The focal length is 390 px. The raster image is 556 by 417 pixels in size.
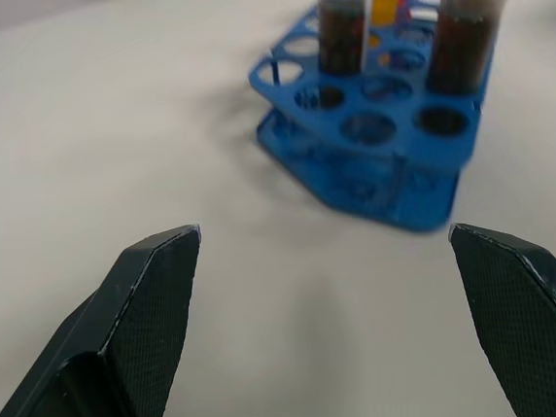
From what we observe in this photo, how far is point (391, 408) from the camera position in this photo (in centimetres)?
13.3

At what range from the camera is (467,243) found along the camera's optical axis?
0.09 m

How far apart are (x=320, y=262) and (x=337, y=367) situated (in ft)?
0.17

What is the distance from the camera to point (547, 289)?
0.212 ft

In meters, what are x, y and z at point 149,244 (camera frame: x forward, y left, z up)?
(0.081, 0.027, -0.008)

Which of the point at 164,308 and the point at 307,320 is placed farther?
the point at 307,320

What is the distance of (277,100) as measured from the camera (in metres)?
0.21

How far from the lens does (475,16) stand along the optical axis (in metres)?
0.17

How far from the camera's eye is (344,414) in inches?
5.38

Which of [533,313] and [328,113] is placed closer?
[533,313]

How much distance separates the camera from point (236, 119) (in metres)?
0.27

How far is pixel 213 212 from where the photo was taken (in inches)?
8.51

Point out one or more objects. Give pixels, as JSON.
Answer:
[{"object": "rack", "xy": [367, 155]}]

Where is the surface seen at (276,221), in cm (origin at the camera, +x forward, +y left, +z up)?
(20.7, 0.1, -0.7)

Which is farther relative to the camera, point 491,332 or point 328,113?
point 328,113

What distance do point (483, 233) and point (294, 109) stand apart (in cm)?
13.4

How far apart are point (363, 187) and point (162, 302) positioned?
5.94 inches

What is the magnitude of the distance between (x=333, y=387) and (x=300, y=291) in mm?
44
